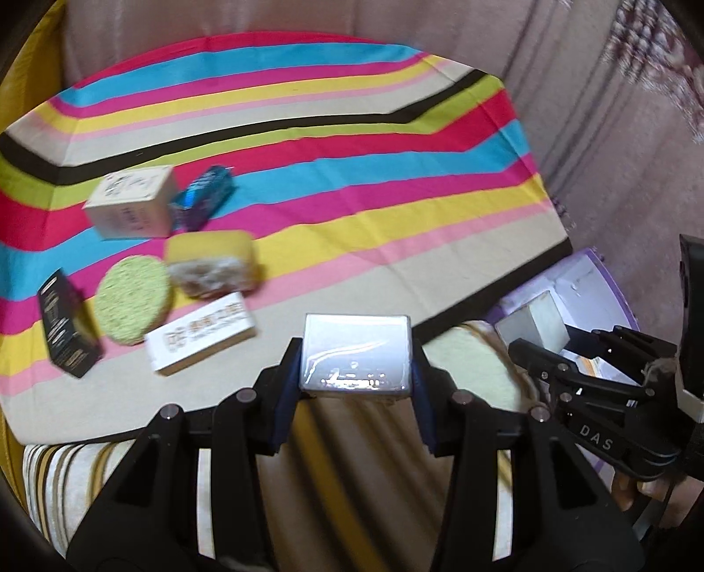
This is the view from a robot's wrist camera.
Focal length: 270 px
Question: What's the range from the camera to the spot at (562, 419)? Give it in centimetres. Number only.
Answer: 8.3

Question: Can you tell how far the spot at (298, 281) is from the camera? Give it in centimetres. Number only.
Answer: 21.3

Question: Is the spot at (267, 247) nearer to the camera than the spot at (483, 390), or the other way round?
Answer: spot at (483, 390)

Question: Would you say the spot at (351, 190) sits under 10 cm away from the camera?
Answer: no

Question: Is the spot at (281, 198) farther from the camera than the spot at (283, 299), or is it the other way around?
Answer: spot at (281, 198)

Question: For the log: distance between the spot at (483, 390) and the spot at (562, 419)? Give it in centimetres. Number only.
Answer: 7.0

